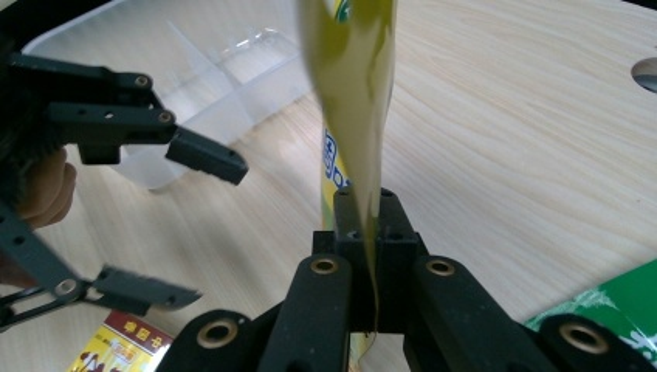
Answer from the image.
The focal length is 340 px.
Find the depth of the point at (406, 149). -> Approx. 27.1 cm.
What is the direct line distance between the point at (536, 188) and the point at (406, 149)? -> Approx. 9.6 cm.
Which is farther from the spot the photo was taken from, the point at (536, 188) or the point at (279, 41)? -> The point at (279, 41).
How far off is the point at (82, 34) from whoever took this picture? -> Approx. 29.1 cm.
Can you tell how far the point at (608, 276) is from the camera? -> Approx. 19.5 cm.
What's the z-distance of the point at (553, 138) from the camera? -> Approx. 25.5 cm.
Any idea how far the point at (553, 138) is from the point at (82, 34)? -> Approx. 39.8 cm.
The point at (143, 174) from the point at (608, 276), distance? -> Approx. 31.5 cm.
